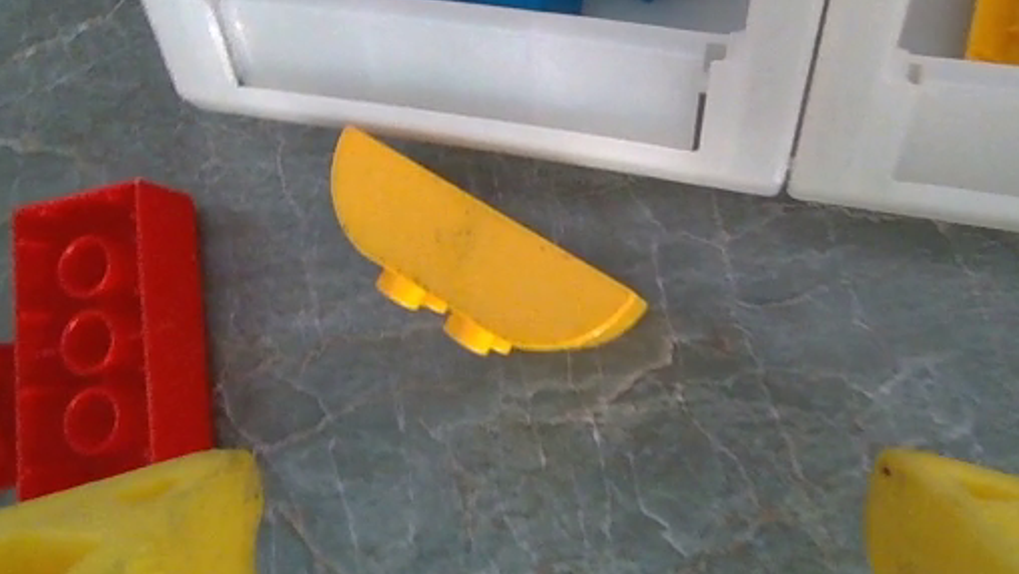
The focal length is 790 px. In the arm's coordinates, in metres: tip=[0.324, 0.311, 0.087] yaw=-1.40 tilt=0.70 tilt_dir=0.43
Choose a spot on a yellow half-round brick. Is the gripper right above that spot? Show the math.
Yellow half-round brick: at (484, 261)
Where the gripper would land: (635, 439)
Gap right in the picture: about -0.022 m
Gap up in the picture: about 0.033 m
Picture right, in the arm's axes = (cos(yaw), sin(yaw)) = (cos(-1.40), sin(-1.40)) = (0.170, -0.985)
Picture up, in the arm's axes = (-sin(yaw), cos(yaw)) = (0.985, 0.170)
Move = gap right * picture right + gap up * picture up = -0.022 * (0.170, -0.985) + 0.033 * (0.985, 0.170) = (0.029, 0.027) m
Target = tip + move = (0.324, 0.311) + (0.029, 0.027) = (0.353, 0.338) m
Distance to move = sqrt(0.029^2 + 0.027^2) = 0.040 m
Lined up (within 0.02 m)? 0.040 >= 0.02, so no
